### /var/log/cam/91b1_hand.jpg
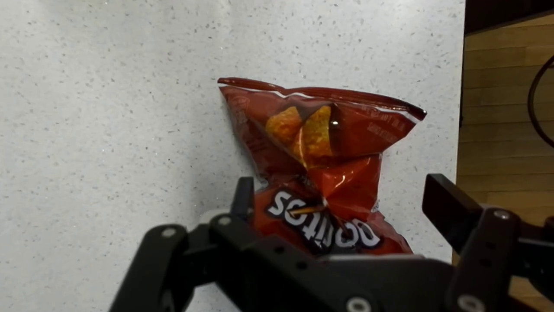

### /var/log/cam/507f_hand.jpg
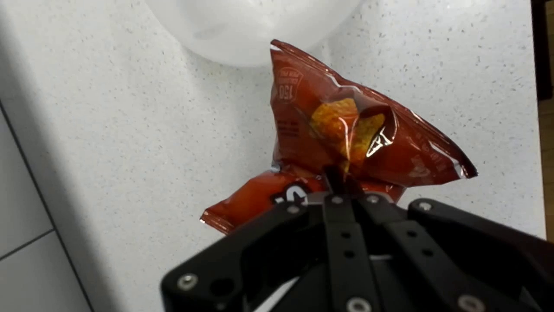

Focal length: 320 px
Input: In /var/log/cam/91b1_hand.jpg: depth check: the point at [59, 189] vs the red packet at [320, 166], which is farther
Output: point at [59, 189]
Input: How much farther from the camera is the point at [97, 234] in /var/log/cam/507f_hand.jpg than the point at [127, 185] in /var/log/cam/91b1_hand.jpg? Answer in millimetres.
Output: 198
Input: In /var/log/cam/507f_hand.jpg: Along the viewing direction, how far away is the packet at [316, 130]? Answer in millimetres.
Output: 155
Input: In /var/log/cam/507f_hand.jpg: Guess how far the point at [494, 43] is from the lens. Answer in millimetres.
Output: 263
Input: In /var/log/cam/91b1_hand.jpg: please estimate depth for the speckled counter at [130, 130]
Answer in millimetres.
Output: 264
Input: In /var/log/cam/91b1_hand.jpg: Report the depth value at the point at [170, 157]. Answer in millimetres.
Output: 265
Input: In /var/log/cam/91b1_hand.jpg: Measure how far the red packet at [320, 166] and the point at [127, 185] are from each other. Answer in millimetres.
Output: 178
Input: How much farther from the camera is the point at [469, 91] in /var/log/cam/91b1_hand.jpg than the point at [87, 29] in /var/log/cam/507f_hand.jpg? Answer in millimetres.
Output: 627
